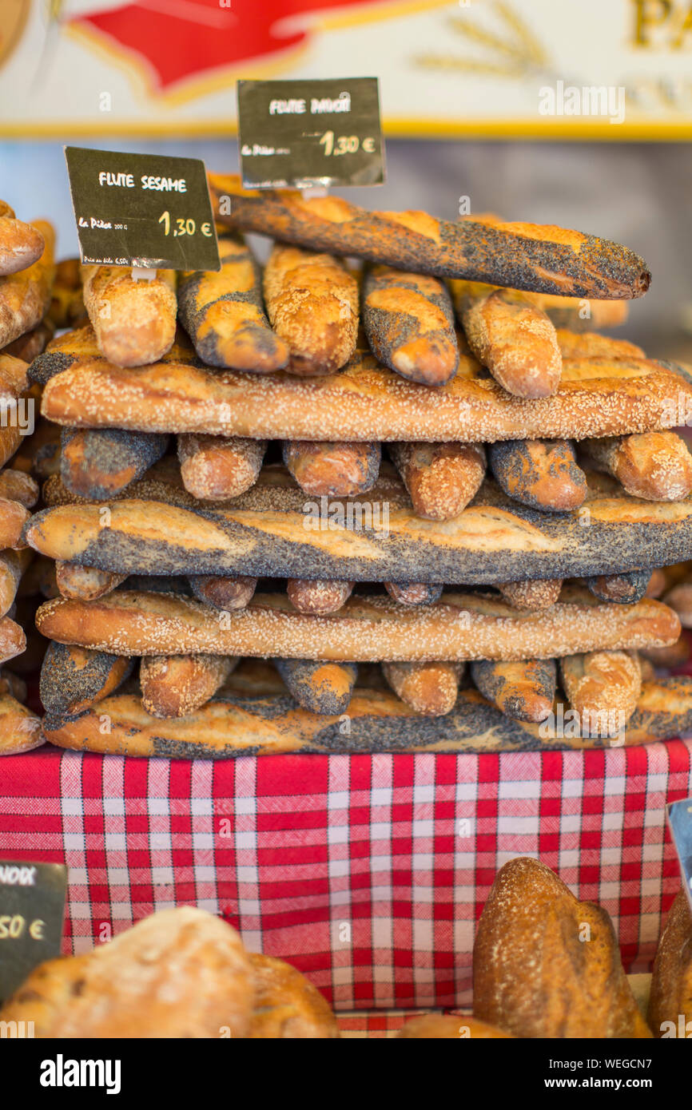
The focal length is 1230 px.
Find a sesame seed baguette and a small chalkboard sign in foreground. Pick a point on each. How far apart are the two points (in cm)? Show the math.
Sesame seed baguette: pixel (355, 626), depth ≈ 87.6 cm
Small chalkboard sign in foreground: pixel (142, 210), depth ≈ 81.3 cm
Offset in the image plane ≈ 31.2 cm
Depth offset = 87.6 - 81.3 = 6.3 cm
Straight-line distance = √(offset in the image plane² + depth offset²) = √(31.2² + 6.3²) = 31.8 cm
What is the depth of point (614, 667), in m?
0.891
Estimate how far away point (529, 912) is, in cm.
74.2
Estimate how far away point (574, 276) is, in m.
0.818
